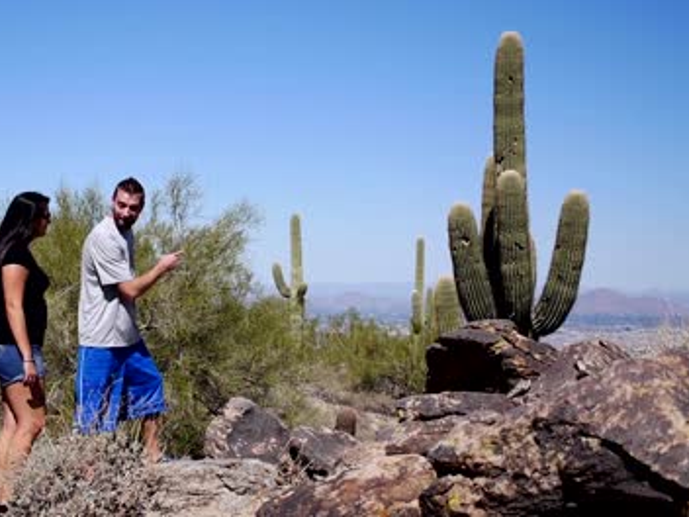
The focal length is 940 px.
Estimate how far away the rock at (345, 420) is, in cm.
643.8
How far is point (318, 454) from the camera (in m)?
4.934
